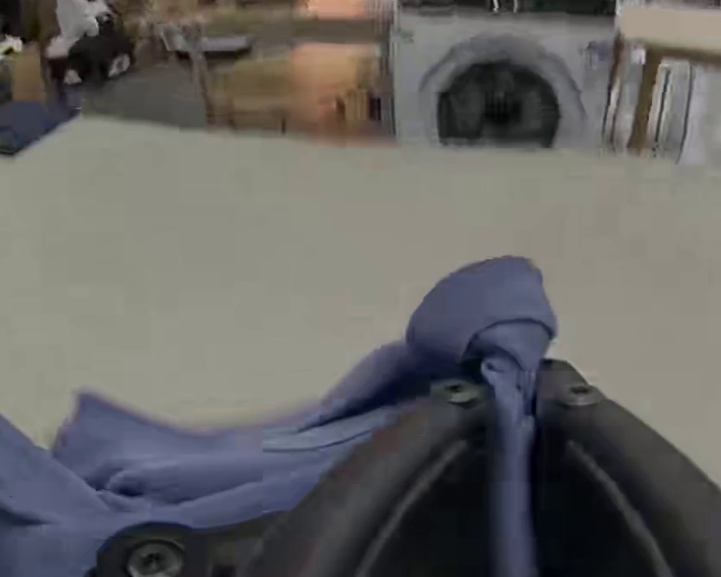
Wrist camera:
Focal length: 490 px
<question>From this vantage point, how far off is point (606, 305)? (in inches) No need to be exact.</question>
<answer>Approximately 21 in.</answer>
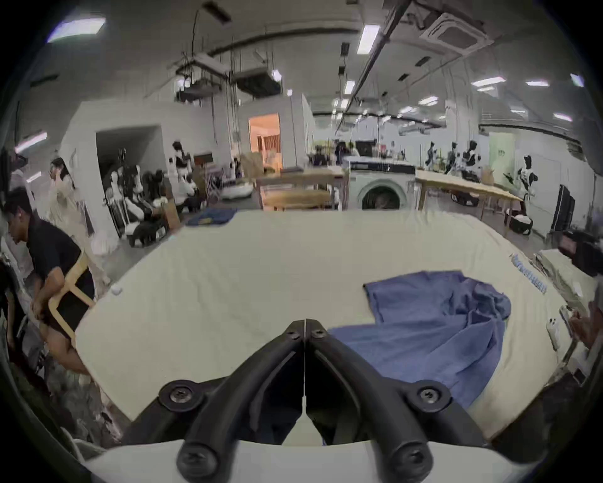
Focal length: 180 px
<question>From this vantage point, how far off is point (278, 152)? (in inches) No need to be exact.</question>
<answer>Approximately 229 in.</answer>
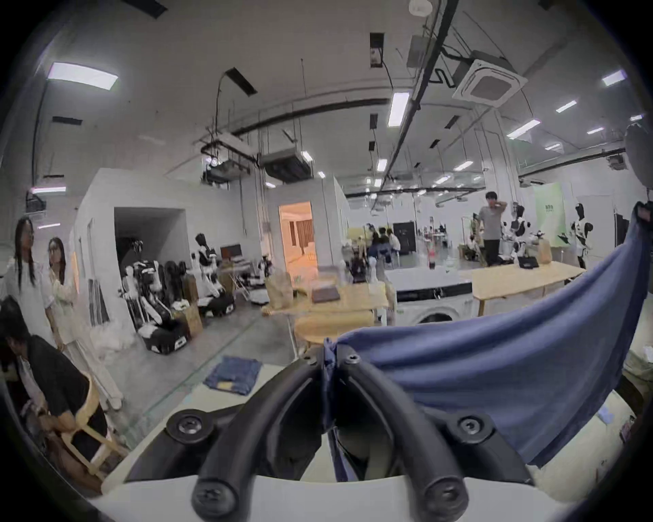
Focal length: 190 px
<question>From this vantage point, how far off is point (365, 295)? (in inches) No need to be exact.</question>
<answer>Approximately 59 in.</answer>
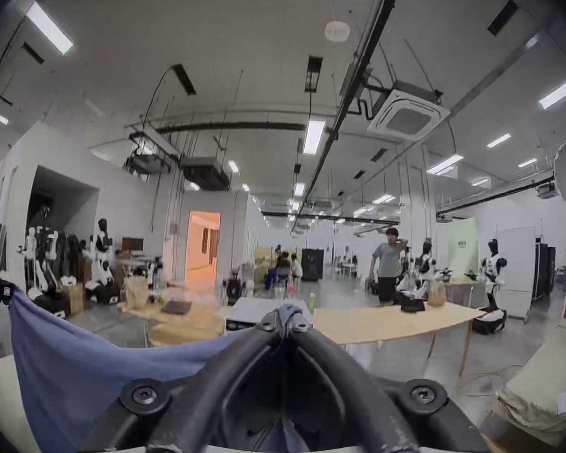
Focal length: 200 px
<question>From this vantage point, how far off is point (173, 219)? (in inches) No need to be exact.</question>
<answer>Approximately 227 in.</answer>
